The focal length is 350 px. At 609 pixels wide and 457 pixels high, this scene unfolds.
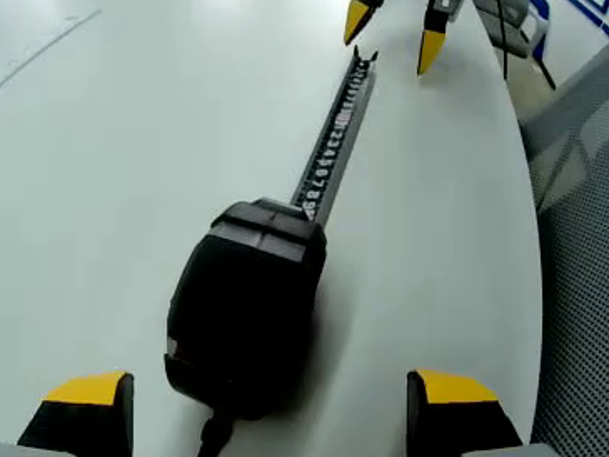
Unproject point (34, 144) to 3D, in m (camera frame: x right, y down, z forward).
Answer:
(-0.235, -0.072, 0.236)

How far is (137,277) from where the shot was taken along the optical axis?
18.9 cm

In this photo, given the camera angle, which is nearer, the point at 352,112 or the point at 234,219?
the point at 234,219

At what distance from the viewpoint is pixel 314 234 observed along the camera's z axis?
0.122 m

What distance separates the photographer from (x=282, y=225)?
4.71 inches

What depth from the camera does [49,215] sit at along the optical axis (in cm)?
20.2

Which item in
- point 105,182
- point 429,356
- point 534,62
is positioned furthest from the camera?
point 534,62

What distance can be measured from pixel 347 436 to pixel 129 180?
0.213 m

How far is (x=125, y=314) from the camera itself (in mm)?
176

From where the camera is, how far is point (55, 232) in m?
0.196

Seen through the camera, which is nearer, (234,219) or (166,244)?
(234,219)

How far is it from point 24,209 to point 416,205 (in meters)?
0.289

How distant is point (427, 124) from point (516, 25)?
6.823 ft

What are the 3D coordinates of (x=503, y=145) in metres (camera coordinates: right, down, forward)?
(0.195, -0.078, 0.300)

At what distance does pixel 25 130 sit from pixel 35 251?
0.145m

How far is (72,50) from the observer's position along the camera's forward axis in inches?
12.81

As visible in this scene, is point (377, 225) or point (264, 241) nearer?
point (264, 241)

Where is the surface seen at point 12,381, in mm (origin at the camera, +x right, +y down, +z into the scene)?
(-167, 93, 139)

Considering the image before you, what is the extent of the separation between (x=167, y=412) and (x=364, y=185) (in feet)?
0.627

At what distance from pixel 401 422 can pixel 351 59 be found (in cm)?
31.3

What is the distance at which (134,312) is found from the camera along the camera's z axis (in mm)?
177

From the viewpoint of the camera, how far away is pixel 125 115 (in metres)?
0.263

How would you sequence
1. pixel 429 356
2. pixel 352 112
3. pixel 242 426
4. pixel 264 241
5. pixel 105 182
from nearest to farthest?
pixel 264 241
pixel 242 426
pixel 429 356
pixel 105 182
pixel 352 112
